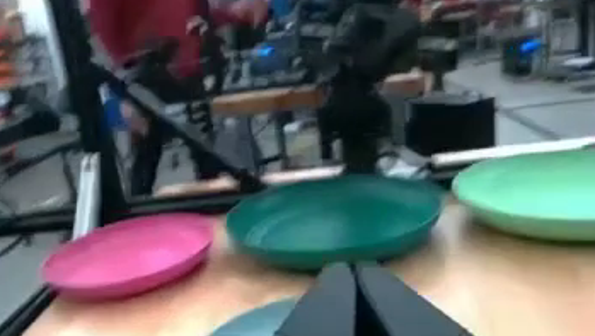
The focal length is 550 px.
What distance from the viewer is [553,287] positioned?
474 millimetres

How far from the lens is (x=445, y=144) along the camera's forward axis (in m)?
2.684

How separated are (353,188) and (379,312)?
656 mm

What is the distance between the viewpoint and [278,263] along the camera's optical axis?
567 mm

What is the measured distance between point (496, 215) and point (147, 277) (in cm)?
36.8

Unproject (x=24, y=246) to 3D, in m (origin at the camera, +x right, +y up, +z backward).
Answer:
(-0.387, -0.112, -0.772)

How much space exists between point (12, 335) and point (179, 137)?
0.342 metres

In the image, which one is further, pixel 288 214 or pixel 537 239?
pixel 288 214

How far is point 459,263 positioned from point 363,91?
26.3 cm

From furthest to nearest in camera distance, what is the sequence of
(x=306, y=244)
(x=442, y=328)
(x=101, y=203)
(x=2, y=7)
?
(x=2, y=7)
(x=101, y=203)
(x=306, y=244)
(x=442, y=328)

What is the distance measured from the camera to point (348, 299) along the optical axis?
0.086 metres

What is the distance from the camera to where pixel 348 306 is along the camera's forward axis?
3.28 inches

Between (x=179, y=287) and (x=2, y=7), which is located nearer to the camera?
(x=179, y=287)

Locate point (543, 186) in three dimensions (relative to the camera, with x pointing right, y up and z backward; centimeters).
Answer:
(30.9, -2.4, -69.6)

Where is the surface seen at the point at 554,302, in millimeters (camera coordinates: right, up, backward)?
(213, -112, -450)

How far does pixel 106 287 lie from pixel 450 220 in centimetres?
39.2

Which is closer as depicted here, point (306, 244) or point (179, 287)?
point (179, 287)

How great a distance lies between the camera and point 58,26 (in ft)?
2.389

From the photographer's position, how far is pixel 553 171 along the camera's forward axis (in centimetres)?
72.2

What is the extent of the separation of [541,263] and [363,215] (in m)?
0.217

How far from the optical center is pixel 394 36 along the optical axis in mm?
548

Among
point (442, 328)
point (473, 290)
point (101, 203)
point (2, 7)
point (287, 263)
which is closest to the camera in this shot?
point (442, 328)

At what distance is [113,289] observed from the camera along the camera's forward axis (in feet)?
1.779
